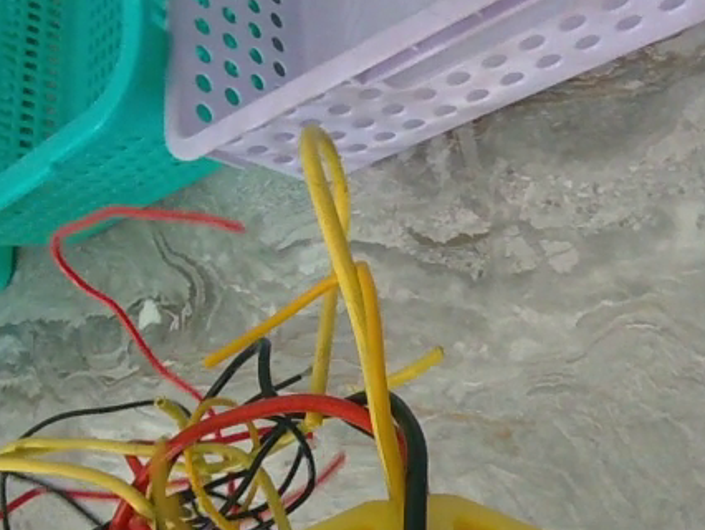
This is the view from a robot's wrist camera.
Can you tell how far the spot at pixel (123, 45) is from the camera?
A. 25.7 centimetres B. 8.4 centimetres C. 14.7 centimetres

A.

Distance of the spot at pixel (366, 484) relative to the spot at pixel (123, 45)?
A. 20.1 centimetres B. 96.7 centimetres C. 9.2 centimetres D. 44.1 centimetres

A.

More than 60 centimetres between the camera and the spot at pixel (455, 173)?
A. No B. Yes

A.

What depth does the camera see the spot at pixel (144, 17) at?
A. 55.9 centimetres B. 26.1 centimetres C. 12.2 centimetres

B.

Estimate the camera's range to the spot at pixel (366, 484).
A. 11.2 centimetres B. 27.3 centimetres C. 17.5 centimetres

B.

